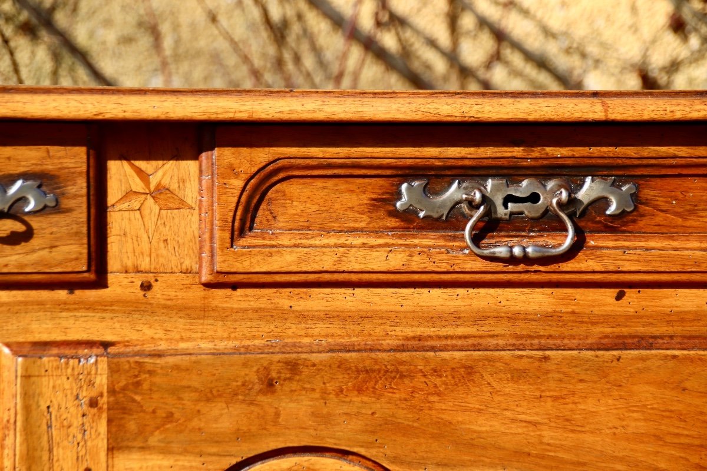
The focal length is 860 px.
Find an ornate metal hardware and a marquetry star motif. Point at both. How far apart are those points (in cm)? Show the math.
Ornate metal hardware: at (516, 204), depth ≈ 64.2 cm
Marquetry star motif: at (149, 195), depth ≈ 64.2 cm
Gap across the image ≈ 27.4 cm
Depth gap = 64.2 - 64.2 = 0.0 cm
Distance = √(gap across the image² + depth gap²) = √(27.4² + 0.0²) = 27.4 cm
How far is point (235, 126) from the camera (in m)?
0.63
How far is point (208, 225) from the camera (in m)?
0.64
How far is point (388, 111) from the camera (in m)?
0.62
